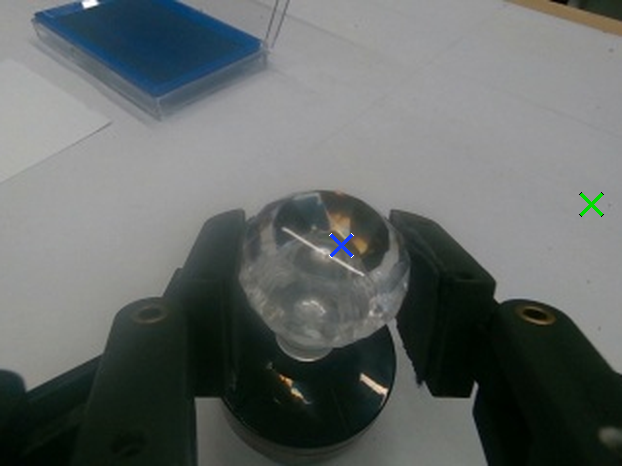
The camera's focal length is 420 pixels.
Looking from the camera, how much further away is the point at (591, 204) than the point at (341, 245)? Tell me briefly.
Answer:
13.5 centimeters farther.
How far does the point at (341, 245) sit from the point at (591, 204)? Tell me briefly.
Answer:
Best guess: 19.0 centimeters.
